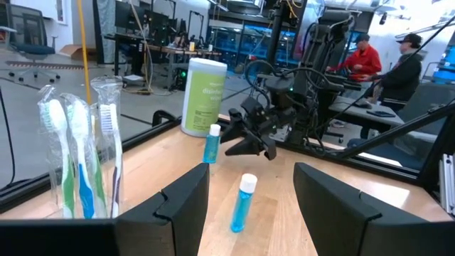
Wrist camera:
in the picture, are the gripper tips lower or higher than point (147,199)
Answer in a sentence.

In the picture, the gripper tips appear higher than point (147,199).

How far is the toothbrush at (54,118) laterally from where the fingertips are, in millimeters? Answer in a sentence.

The off-center distance of the toothbrush at (54,118) from the gripper centerline is 178 millimeters to the left.

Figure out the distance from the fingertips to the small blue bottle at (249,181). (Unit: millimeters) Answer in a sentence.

The gap between the jaw tips and the small blue bottle at (249,181) is about 225 millimeters.

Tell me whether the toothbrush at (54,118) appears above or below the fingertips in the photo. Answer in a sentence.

In the photo, the toothbrush at (54,118) is above the fingertips.

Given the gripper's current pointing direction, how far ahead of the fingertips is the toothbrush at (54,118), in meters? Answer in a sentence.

Along the tool axis, the toothbrush at (54,118) sits beyond the tool tip by 0.111 meters.

